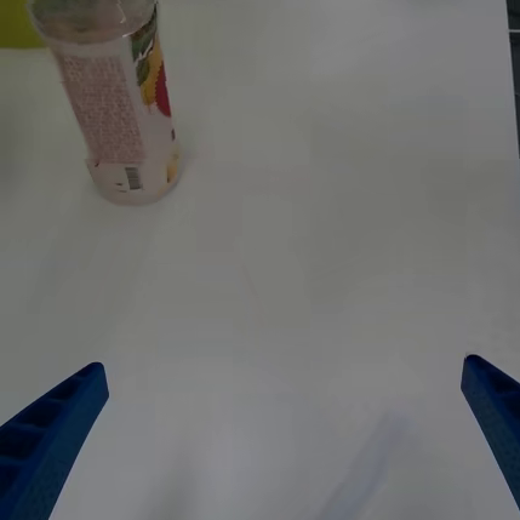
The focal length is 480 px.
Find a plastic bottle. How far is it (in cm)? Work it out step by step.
Location: (108, 41)
Endpoints: (46, 44), (157, 2)
Span in pixels = √((157 - 46)² + (44 - 2)²) = 119 px
True span ≈ 6.4 cm
Distance = focal length · true span / span in pixels = 480 · 6.4 / 119 = 25.8 cm
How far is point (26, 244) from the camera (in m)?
0.34
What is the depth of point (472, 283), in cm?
35.0
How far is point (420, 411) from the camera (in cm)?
29.7
